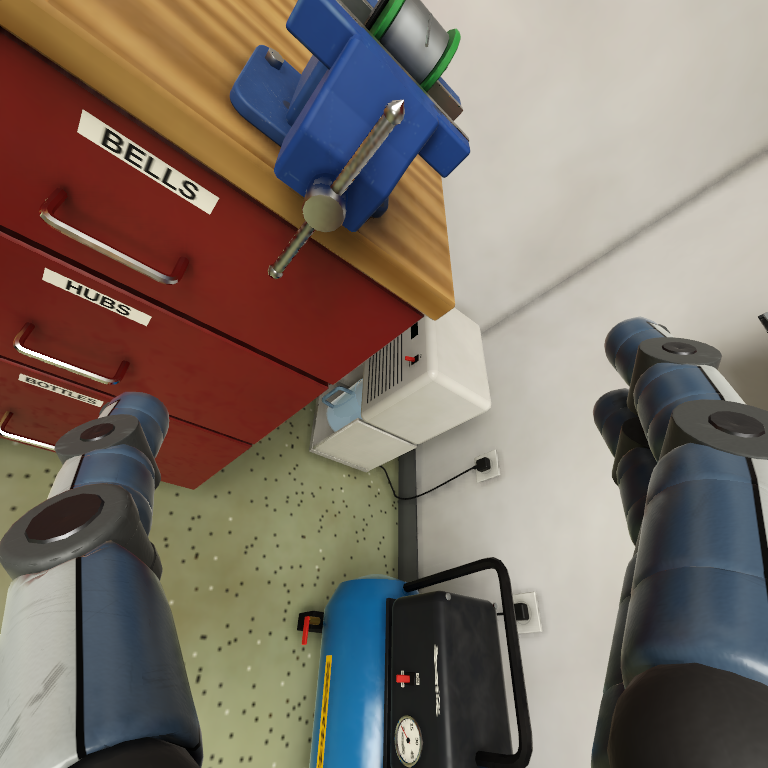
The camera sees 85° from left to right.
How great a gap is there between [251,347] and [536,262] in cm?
103.2

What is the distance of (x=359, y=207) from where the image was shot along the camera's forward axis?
31.4cm

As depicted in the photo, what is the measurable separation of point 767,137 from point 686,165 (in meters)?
0.165

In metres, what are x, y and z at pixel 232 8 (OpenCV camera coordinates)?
(-0.155, -0.385, 0.429)

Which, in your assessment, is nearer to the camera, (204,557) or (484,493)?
(204,557)

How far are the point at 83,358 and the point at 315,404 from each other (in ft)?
2.995

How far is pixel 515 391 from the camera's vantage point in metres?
1.315

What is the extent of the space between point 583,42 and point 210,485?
1.320m

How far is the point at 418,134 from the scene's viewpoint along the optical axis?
0.289 metres

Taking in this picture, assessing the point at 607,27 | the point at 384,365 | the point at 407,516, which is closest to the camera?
the point at 607,27

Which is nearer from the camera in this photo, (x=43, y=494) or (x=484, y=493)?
(x=43, y=494)

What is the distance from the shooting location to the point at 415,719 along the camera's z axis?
75.5 centimetres

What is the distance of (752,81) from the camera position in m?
0.901

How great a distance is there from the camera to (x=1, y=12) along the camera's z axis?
27.0 cm

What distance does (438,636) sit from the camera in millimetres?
794

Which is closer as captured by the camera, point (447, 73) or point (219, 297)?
point (219, 297)

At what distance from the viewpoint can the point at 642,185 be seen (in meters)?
1.090

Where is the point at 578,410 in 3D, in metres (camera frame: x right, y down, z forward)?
(0.521, 0.071, 1.120)

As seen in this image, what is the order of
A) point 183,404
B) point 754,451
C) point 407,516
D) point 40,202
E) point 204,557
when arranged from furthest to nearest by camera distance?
1. point 407,516
2. point 204,557
3. point 183,404
4. point 40,202
5. point 754,451

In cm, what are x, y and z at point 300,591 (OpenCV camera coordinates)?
(-22.7, 56.4, 113.6)

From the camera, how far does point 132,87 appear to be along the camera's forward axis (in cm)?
30.2

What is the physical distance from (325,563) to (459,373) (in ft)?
2.218

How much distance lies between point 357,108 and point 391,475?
138.7 centimetres
